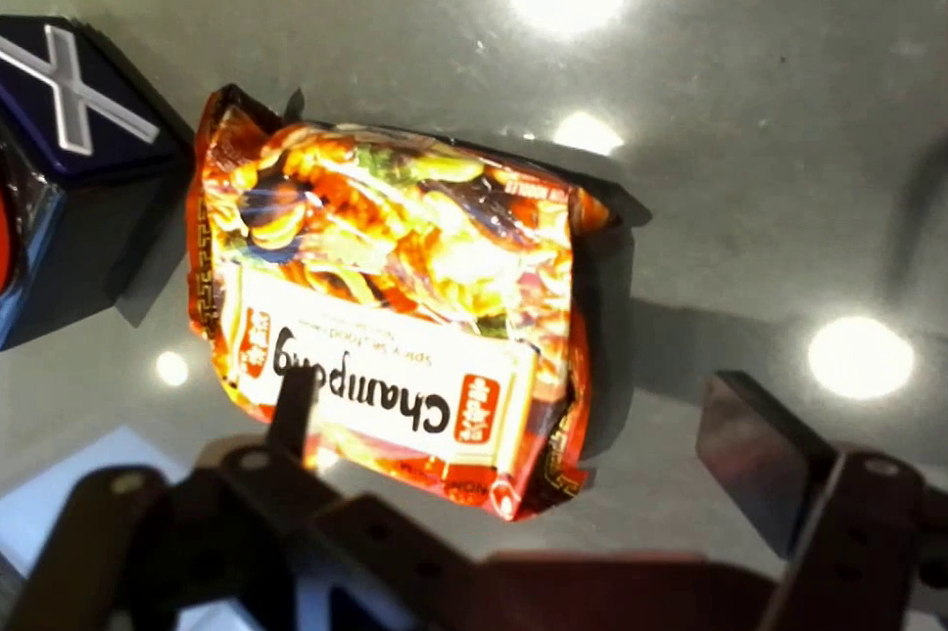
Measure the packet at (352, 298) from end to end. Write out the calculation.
True size ~ 15.7 cm
Edge pixels: (190, 256), (588, 359)
Size in the image = sqrt((588 - 190)**2 + (359 - 256)**2) = 411 px
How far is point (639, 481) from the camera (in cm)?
27.7
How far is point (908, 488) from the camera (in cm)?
11.2
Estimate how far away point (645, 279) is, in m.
0.25
